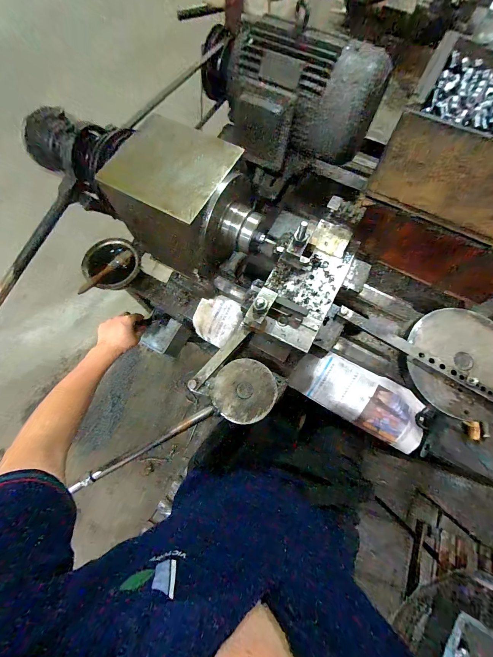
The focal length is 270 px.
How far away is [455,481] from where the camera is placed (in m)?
0.603

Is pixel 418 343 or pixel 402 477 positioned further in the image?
pixel 402 477

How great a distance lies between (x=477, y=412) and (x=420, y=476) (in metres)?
0.283

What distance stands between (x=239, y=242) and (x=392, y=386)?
41.9cm

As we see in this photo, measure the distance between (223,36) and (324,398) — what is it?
0.827 m

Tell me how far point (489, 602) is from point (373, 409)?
406mm

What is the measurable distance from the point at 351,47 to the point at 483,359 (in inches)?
23.24

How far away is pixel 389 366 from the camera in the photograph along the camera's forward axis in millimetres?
474

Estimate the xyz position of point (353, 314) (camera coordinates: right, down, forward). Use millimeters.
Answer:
(187, -24, 474)

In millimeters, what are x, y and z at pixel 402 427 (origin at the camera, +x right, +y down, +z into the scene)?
(310, 198, 538)

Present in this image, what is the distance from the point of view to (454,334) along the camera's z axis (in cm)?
47.8

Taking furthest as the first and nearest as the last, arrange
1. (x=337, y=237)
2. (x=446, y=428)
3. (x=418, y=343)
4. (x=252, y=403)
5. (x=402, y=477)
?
(x=402, y=477), (x=446, y=428), (x=337, y=237), (x=418, y=343), (x=252, y=403)

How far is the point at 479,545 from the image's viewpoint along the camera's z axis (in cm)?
54.7

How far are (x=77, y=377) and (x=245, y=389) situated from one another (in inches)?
10.99

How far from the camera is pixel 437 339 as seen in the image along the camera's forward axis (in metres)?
0.471

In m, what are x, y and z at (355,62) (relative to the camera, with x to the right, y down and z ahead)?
(0.197, -0.481, 0.489)

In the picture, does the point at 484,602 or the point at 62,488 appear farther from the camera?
the point at 484,602

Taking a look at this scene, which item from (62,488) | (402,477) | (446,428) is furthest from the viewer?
(402,477)

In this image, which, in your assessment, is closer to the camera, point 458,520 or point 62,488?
point 62,488

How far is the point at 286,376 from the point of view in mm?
455

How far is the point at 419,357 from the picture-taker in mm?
453

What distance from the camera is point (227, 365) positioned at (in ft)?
1.442

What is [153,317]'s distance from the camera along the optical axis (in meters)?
0.685
